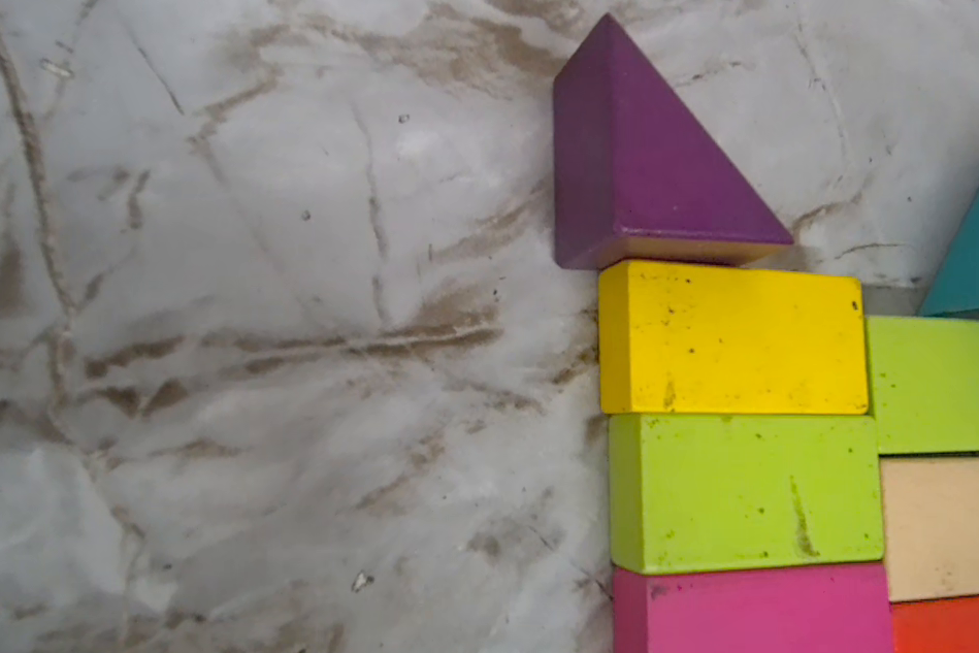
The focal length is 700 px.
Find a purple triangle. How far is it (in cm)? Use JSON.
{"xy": [650, 158], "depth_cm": 13.1}
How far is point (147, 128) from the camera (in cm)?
13.3
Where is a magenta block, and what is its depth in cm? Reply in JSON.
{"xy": [751, 647], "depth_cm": 14.2}
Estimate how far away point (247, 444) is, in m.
0.132
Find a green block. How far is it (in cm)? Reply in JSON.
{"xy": [965, 384], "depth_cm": 16.7}
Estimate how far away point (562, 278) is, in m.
0.155
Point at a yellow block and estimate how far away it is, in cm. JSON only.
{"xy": [732, 337], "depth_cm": 14.9}
